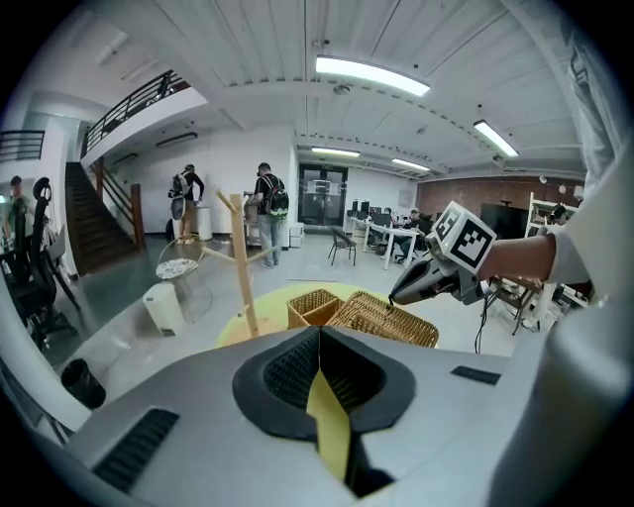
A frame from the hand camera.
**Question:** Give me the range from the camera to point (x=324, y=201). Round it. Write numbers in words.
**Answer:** Five hundred thirteen centimetres.

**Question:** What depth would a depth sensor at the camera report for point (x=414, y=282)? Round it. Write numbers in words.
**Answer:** Twenty-three centimetres.

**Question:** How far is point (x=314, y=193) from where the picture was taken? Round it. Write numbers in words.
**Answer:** Five hundred one centimetres.

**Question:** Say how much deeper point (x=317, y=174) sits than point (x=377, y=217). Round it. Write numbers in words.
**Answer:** One hundred seventy-three centimetres.

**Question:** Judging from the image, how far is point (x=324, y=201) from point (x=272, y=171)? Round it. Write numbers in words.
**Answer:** Two hundred fifty-three centimetres.

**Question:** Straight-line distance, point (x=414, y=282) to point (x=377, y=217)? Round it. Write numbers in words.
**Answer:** Three hundred seventeen centimetres.

